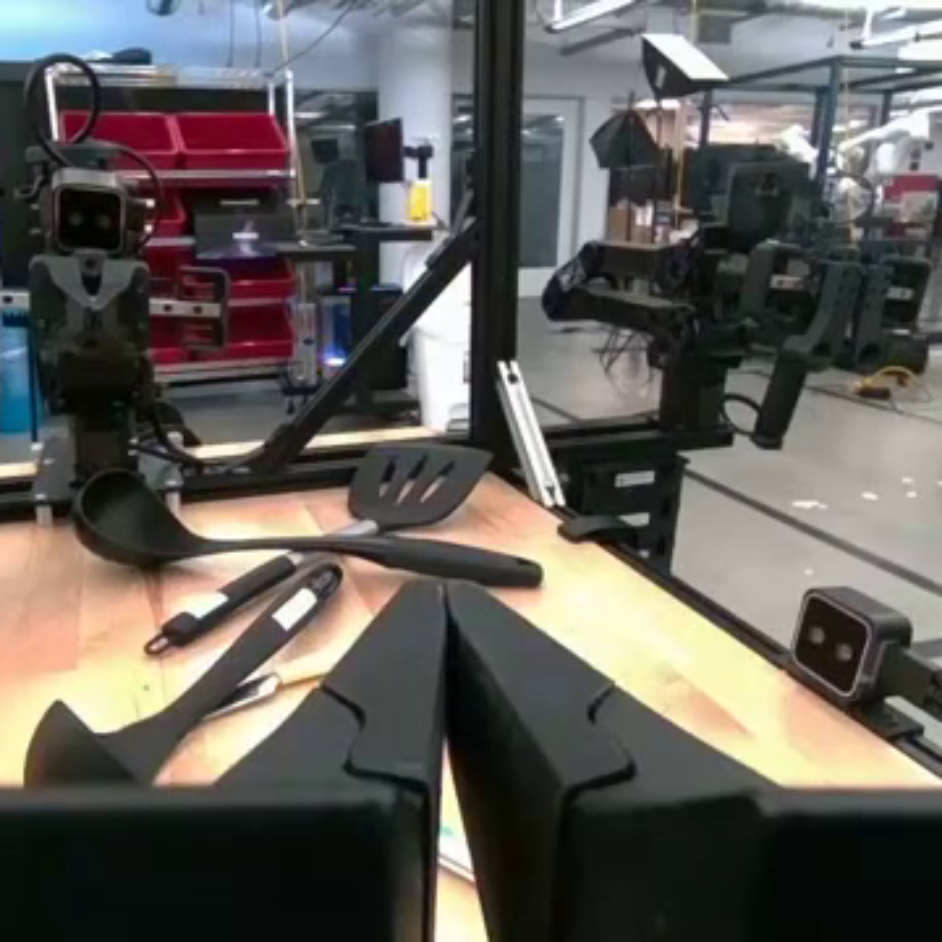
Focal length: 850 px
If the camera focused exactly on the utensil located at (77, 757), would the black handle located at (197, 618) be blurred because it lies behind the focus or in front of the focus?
Behind the focus
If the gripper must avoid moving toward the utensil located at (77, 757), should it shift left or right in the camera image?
Right
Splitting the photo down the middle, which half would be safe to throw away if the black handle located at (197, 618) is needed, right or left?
Right
